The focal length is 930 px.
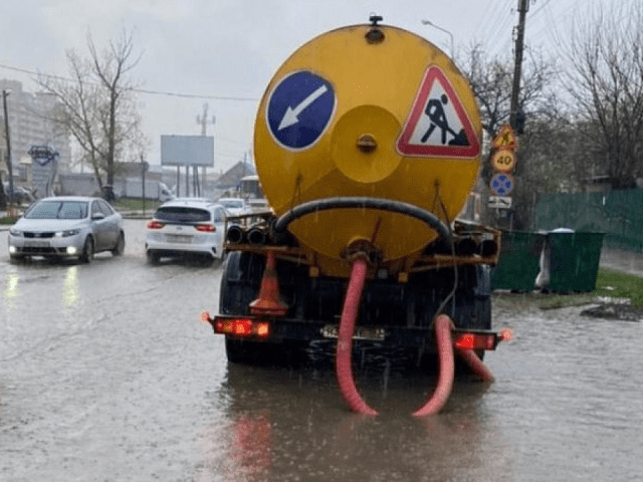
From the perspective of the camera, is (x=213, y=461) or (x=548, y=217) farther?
(x=548, y=217)

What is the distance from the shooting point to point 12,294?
14.4 m

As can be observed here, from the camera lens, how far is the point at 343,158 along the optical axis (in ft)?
23.2

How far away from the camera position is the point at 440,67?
743 centimetres

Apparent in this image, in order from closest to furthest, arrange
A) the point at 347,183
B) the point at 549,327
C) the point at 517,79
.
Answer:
the point at 347,183 → the point at 549,327 → the point at 517,79

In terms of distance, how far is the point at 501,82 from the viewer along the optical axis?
131 feet

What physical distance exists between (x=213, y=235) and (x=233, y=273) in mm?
13055

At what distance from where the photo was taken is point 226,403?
24.6ft

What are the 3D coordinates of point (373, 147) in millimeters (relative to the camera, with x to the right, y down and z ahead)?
(392, -711, 7058)

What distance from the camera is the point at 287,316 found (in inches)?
326

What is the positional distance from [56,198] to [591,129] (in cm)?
2155

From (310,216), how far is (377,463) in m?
2.24

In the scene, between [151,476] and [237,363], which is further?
[237,363]

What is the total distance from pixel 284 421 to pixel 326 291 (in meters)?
1.56

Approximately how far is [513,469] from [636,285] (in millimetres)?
12576

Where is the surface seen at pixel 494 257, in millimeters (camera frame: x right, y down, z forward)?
(1470, 141, 7885)

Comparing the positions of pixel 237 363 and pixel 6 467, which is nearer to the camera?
pixel 6 467

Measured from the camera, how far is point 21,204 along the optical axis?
218ft

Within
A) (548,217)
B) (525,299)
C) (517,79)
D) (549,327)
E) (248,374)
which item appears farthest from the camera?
(548,217)

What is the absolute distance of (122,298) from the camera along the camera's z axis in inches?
571

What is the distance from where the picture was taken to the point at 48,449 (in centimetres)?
597

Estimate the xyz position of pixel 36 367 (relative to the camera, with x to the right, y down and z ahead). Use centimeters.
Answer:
(-262, 116, 868)

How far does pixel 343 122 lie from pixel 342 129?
2.1 inches
